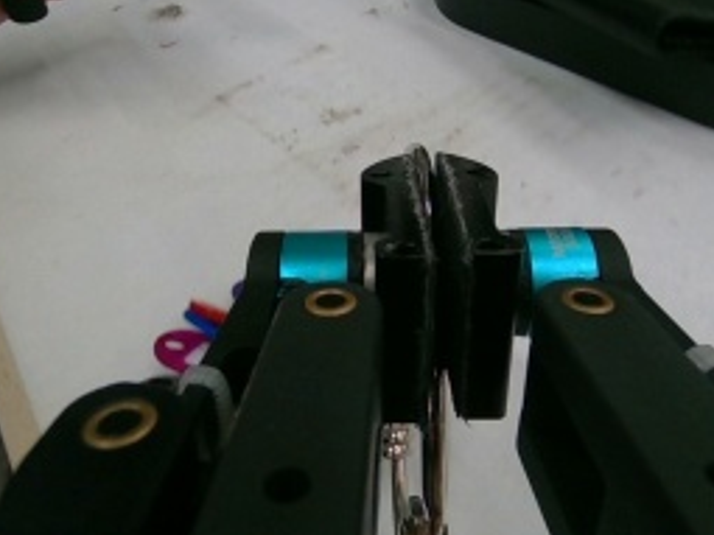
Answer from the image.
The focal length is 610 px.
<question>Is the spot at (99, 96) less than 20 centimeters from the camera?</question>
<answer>nope</answer>
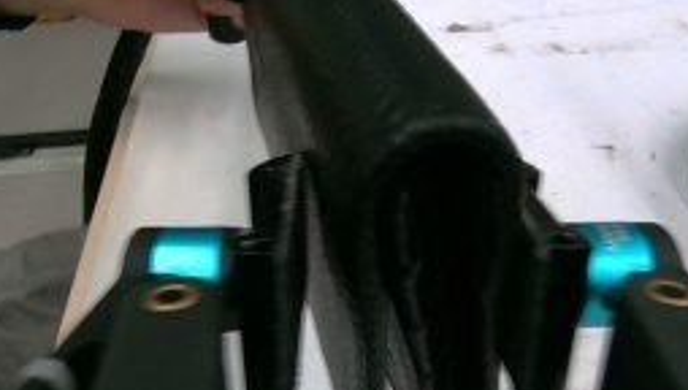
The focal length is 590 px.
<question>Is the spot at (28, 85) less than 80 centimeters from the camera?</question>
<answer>nope</answer>
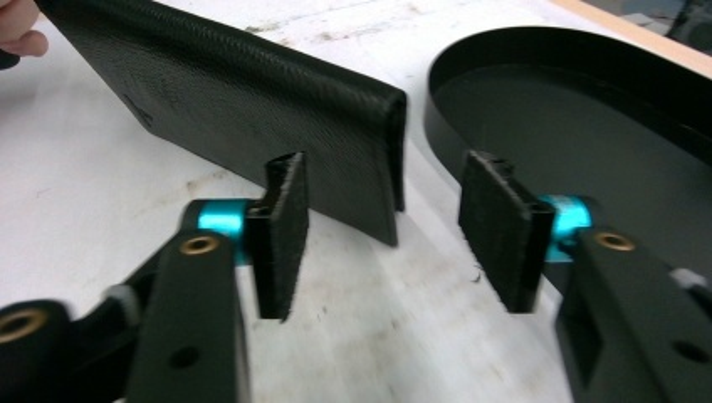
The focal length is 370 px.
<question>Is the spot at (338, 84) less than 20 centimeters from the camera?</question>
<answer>yep</answer>
